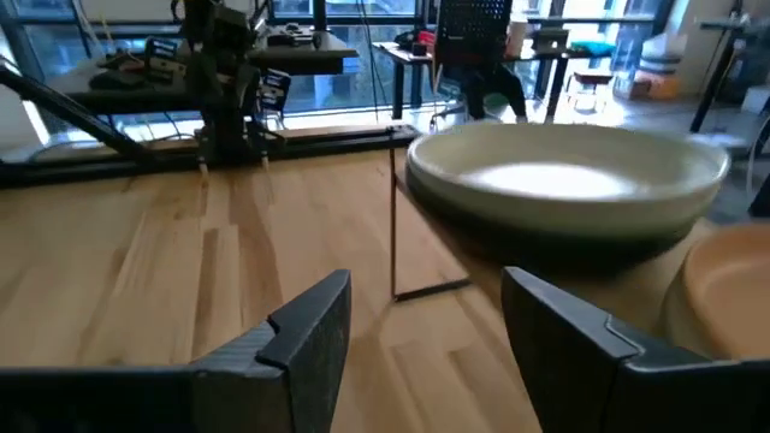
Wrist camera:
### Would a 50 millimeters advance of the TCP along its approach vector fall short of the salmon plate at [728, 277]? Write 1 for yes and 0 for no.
1

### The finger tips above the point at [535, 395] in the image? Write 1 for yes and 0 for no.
1

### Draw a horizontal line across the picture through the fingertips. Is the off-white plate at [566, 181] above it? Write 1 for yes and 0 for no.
1

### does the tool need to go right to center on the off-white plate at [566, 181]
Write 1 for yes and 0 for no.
1

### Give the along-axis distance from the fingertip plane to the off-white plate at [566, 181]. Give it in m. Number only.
0.200

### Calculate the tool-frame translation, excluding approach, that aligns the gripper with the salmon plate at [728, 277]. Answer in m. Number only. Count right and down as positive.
[0.167, 0.046]

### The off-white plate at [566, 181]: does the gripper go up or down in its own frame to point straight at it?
down

